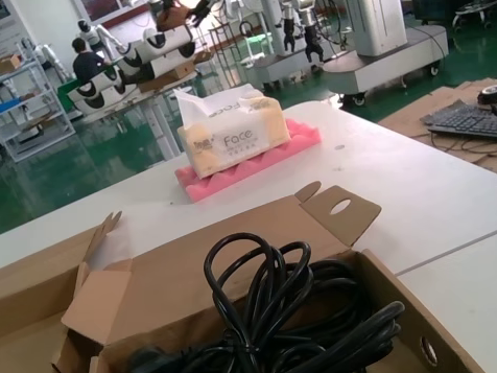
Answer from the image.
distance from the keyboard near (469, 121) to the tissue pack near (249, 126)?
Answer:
1134 millimetres
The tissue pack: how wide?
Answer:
92 millimetres
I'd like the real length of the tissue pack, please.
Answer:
160 millimetres
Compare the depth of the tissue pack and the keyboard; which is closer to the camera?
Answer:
The tissue pack
